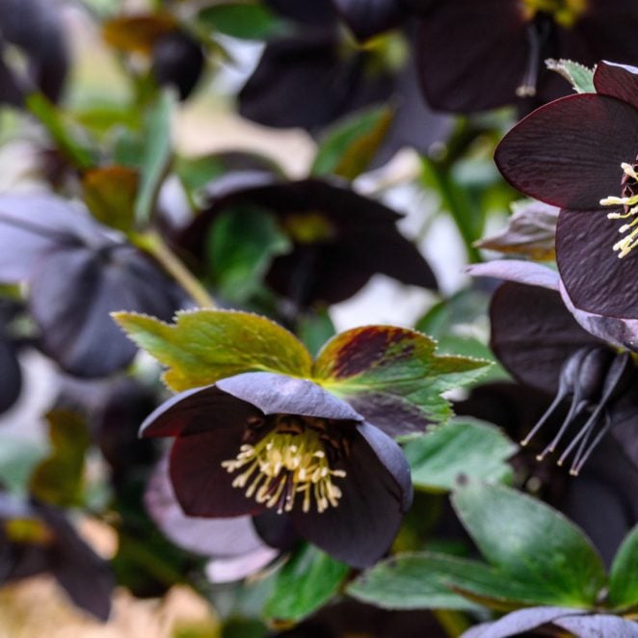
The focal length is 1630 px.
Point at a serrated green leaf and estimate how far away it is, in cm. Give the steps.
Pixel: (215, 345)
Edge pixels: (117, 321), (310, 357)
Size in the image = sqrt((310 - 117)^2 + (357 - 321)^2) = 196 px
Actual size: about 4.1 cm
Distance from the camera = focal length * actual size / size in the image = 1630 * 4.1 / 196 = 34.1 cm
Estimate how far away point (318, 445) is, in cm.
33.9
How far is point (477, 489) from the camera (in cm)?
35.5
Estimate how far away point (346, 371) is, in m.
0.342
